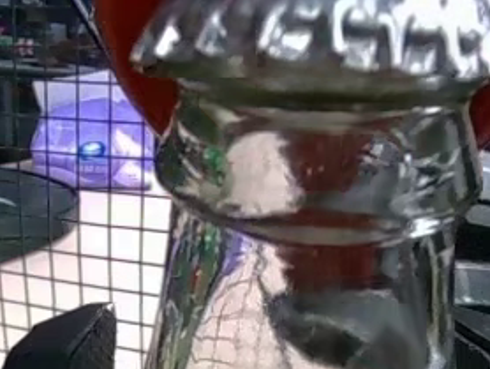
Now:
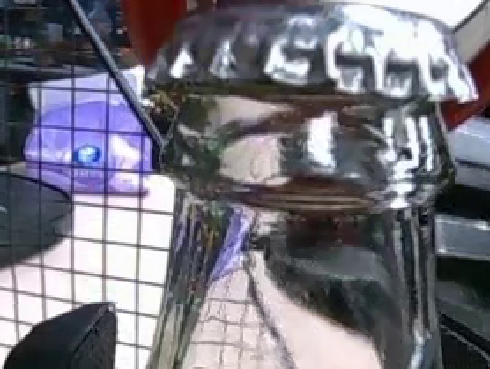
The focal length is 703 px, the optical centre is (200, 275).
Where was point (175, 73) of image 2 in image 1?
[160, 51]
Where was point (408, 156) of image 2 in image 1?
moved
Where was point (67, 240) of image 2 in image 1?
[75, 232]
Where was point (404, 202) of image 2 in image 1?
moved
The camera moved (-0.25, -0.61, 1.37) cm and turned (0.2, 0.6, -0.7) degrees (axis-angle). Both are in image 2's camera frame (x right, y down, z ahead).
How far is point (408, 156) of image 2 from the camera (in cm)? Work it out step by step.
In image 1: it moved, so can't triangulate
Depth by eye ≈ 7.0 cm
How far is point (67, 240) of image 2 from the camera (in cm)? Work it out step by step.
In image 1: (75, 232)
Lens distortion: small
With the camera's turn undone = (75, 232) rotated by (-0.2, -0.6, 0.7) degrees = (68, 233)
Disparity in y = 233 − 240 = -7 px, too small to triangulate
Depth by eye ≈ 54.2 cm
